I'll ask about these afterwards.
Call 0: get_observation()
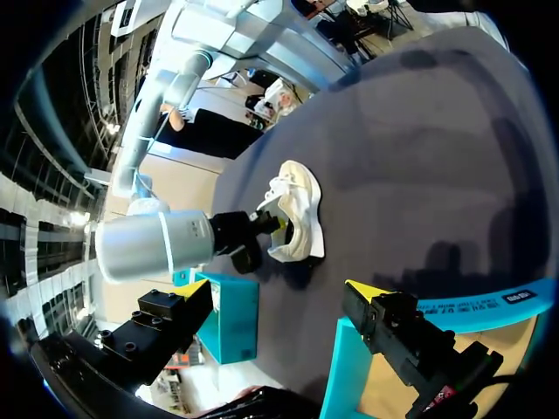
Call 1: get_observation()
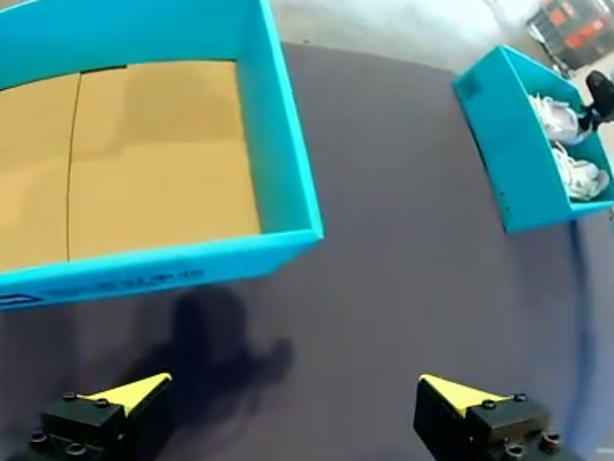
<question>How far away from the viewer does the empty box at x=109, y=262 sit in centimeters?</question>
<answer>17.8 centimeters</answer>
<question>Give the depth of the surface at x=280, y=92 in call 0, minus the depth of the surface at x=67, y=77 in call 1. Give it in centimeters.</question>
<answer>174.6 centimeters</answer>
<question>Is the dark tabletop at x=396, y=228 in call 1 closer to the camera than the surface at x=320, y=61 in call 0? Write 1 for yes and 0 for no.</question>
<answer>1</answer>
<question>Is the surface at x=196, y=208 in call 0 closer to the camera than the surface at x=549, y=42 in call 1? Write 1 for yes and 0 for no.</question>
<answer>1</answer>
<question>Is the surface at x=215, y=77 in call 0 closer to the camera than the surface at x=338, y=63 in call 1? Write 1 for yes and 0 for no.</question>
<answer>0</answer>
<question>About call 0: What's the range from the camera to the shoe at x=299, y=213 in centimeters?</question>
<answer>40.2 centimeters</answer>
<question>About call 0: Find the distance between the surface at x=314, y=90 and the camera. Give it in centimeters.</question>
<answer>83.8 centimeters</answer>
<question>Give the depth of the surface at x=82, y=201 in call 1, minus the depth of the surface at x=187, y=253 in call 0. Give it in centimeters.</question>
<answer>6.2 centimeters</answer>
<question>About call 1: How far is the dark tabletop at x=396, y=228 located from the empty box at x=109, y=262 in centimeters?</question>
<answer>34.2 centimeters</answer>
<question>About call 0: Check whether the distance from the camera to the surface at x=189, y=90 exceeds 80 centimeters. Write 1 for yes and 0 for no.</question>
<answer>0</answer>
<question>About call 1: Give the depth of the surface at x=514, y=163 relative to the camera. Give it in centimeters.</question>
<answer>47.1 centimeters</answer>
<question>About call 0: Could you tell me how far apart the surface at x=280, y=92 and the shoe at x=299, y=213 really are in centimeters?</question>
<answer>232.0 centimeters</answer>
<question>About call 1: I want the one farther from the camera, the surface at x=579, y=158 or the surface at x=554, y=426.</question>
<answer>the surface at x=579, y=158</answer>
